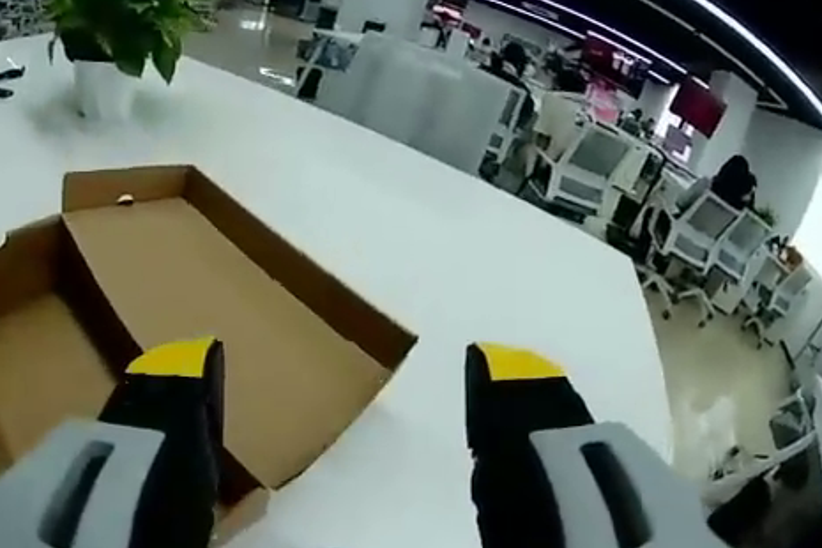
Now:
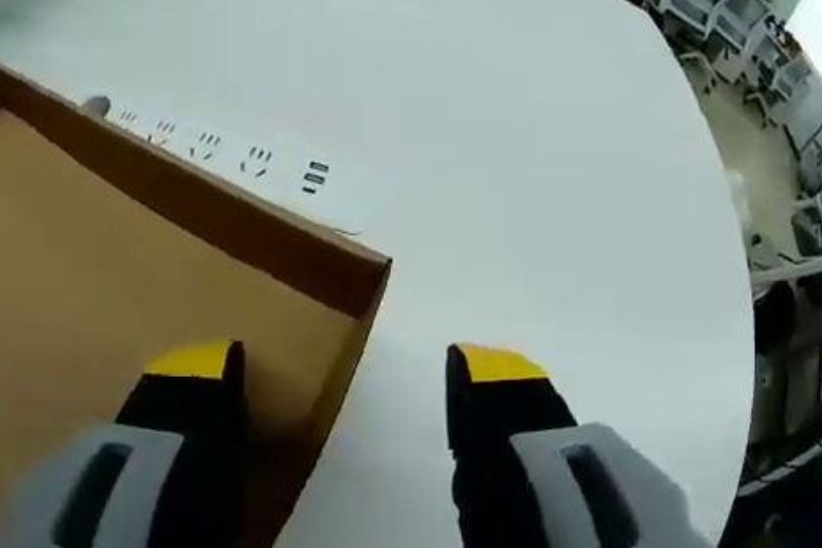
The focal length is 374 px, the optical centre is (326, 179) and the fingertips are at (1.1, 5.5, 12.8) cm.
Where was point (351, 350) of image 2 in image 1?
[375, 384]
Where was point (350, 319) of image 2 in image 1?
[382, 368]
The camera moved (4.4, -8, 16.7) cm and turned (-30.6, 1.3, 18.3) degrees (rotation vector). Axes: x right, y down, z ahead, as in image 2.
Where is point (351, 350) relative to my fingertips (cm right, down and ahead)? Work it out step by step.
In image 1: (375, 384)
Lens distortion: too large to triangulate
Depth by eye ≈ 12.0 cm
Right of the camera ≈ 0.8 cm
Down from the camera ≈ 5.9 cm
From the fingertips = (right, down, depth) - fingertips = (0.8, 5.9, 12.0) - (1.1, 5.5, 12.8) = (-0.3, 0.4, -0.8) cm
If I closed now, would that point be between the fingertips? yes
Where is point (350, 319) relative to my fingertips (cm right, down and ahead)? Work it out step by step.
In image 1: (382, 368)
Lens distortion: too large to triangulate
Depth by eye ≈ 14.0 cm
Right of the camera ≈ 0.9 cm
Down from the camera ≈ 5.5 cm
From the fingertips = (right, down, depth) - fingertips = (0.9, 5.5, 14.0) - (1.1, 5.5, 12.8) = (-0.2, 0.0, 1.2) cm
If I closed now, would that point be between the fingertips? maybe
